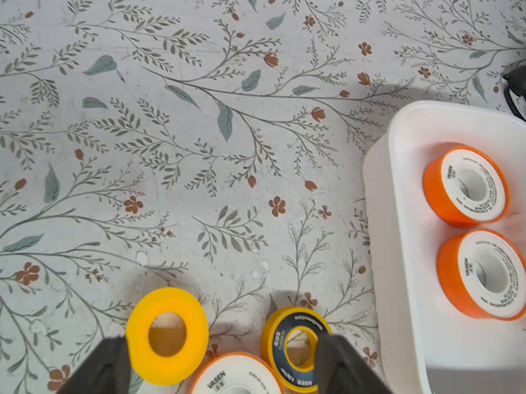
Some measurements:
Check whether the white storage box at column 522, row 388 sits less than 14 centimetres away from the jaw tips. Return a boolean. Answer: False
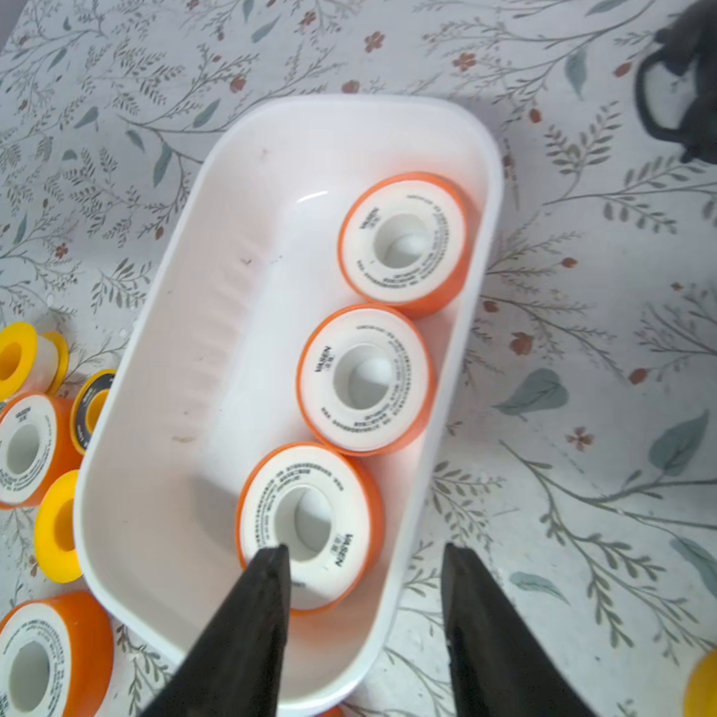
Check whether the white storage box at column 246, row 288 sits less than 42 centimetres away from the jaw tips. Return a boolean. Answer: True
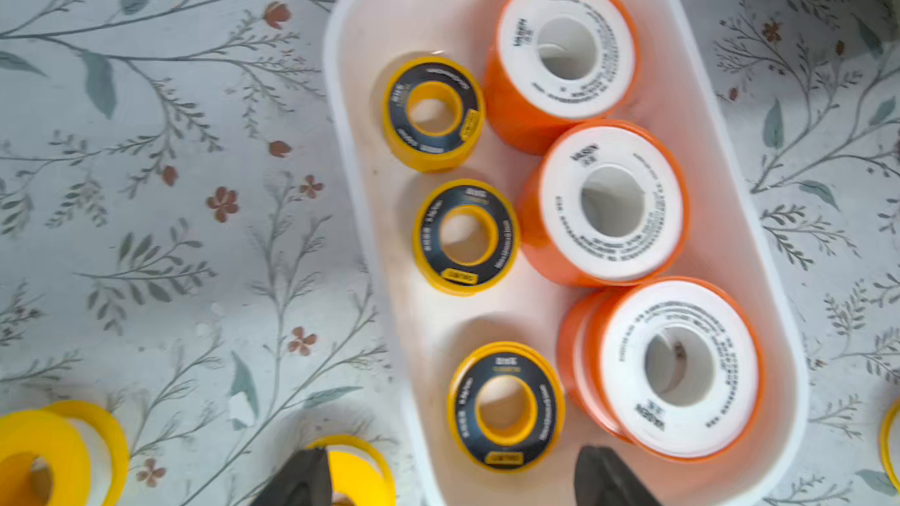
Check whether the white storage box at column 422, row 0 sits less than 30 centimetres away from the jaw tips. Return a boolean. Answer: True
